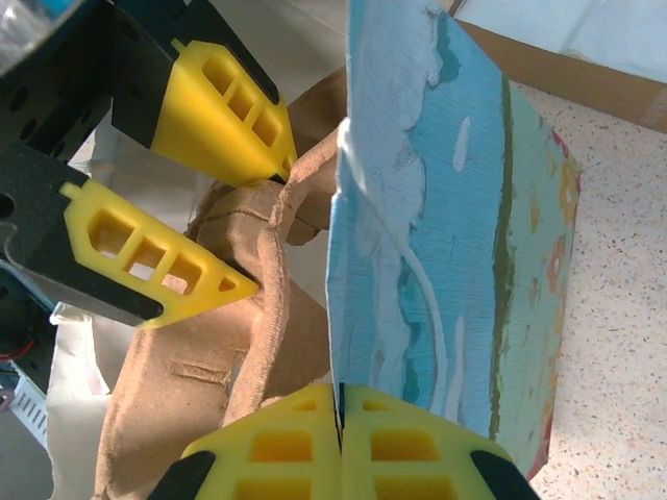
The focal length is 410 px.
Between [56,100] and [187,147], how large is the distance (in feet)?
0.143

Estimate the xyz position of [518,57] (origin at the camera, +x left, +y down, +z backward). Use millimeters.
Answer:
(-161, -173, -355)

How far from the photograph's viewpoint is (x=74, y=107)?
12.8cm

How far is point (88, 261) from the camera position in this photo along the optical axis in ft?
0.317

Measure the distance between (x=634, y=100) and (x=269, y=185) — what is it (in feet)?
1.107

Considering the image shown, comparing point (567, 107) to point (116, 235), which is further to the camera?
point (567, 107)

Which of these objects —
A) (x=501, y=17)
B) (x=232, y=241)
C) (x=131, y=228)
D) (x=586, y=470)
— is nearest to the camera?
(x=131, y=228)

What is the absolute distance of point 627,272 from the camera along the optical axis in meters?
0.326

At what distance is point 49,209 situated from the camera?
9.2 cm

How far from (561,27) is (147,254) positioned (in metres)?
0.378

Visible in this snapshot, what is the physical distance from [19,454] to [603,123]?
705 millimetres

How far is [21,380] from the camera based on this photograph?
0.488 meters

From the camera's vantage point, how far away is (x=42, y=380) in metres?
0.474

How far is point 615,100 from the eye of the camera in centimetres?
33.5

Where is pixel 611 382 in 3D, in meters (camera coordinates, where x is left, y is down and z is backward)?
(-0.214, 0.100, -0.313)

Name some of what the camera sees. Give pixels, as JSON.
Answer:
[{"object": "carrier", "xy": [210, 365]}]

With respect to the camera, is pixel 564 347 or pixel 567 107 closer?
pixel 564 347

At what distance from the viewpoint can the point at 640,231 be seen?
0.329 meters
